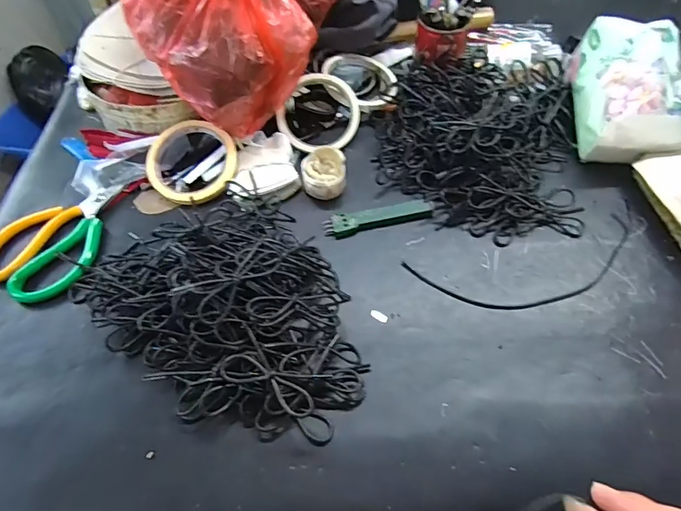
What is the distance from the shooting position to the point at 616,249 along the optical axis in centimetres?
39.9

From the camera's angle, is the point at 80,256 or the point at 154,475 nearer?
the point at 154,475

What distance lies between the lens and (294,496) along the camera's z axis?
290 millimetres

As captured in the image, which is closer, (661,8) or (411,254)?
(411,254)

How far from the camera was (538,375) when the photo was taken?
1.089ft

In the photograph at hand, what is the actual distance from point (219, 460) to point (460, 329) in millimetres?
212

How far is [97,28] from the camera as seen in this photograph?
0.506m

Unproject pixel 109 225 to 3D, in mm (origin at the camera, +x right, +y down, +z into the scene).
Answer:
(-235, -31, 436)

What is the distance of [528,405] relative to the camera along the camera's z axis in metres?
0.319

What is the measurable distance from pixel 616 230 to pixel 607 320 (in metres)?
0.106

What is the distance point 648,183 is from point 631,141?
0.045 m

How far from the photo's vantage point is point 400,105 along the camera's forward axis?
1.618ft

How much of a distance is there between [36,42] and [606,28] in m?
1.833

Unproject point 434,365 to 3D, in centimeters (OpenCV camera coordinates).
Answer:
(7.5, 8.7, 34.1)

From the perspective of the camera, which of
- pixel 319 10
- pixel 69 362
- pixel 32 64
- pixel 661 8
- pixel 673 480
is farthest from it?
pixel 32 64

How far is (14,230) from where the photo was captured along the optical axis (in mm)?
430

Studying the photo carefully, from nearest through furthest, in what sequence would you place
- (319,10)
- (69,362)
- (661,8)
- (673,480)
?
(673,480), (69,362), (319,10), (661,8)

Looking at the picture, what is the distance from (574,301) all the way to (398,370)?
0.167m

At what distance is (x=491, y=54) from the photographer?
0.516 meters

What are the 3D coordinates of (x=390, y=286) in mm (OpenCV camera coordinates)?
(45, 28, 388)

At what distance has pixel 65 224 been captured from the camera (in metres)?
0.434

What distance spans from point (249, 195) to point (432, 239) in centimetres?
18.7
